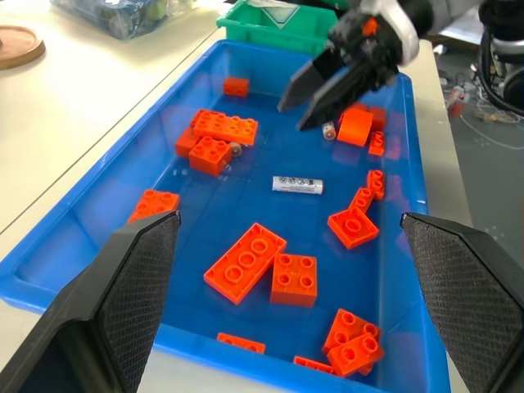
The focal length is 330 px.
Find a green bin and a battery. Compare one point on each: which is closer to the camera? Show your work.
Green bin: pixel (254, 32), depth ≈ 39.6 cm
Battery: pixel (296, 184), depth ≈ 29.5 cm
Compare the depths: 29.5 < 39.6
Answer: battery
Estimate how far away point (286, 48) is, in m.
0.40
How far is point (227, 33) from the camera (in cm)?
40.9
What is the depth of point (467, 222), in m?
0.30
